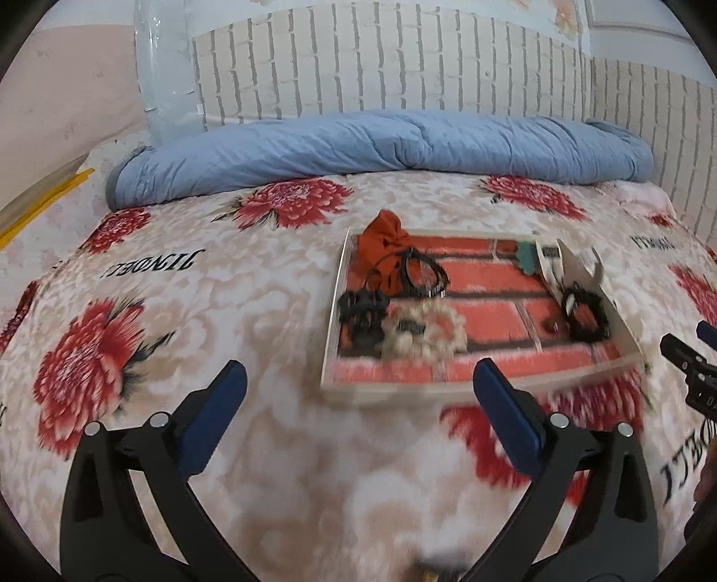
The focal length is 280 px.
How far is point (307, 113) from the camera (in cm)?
92.2
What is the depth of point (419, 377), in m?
0.225
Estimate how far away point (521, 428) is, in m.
0.065
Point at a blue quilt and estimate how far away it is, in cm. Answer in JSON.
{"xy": [227, 158], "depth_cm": 61.5}
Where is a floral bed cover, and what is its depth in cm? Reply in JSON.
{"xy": [314, 489], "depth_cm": 15.3}
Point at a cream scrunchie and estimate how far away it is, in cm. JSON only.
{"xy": [429, 346], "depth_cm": 21.5}
